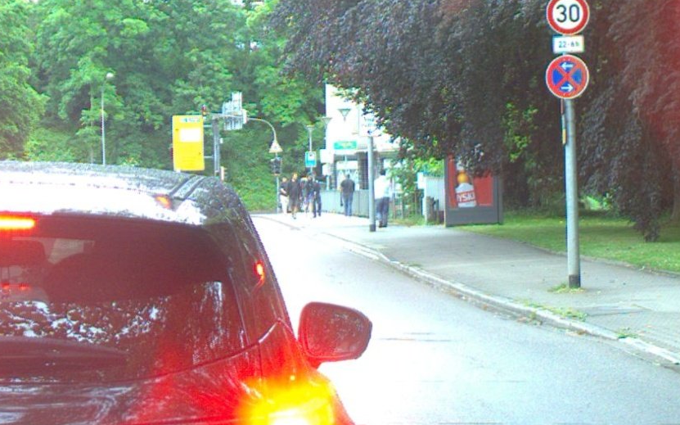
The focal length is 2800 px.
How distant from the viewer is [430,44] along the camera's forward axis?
2171 inches

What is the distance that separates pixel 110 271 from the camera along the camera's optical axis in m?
5.15

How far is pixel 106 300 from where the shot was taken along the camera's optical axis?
512cm

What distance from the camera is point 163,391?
209 inches

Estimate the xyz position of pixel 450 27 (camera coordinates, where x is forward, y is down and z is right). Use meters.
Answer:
(54.54, -3.55, 2.13)

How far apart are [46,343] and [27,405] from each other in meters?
0.12

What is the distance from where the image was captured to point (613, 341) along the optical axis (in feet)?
93.3

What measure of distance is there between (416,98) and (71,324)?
57.1m

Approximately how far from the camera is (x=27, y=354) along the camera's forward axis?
5173 millimetres

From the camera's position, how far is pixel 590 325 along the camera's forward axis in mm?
32196

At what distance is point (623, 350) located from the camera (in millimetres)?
27352

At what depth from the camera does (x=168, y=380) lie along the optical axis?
16.8 feet

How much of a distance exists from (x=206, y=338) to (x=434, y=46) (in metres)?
50.2

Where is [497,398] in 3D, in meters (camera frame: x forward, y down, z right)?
(21.37, 1.40, 1.19)

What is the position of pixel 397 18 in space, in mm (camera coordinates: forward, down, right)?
(56176, -3843, 1134)
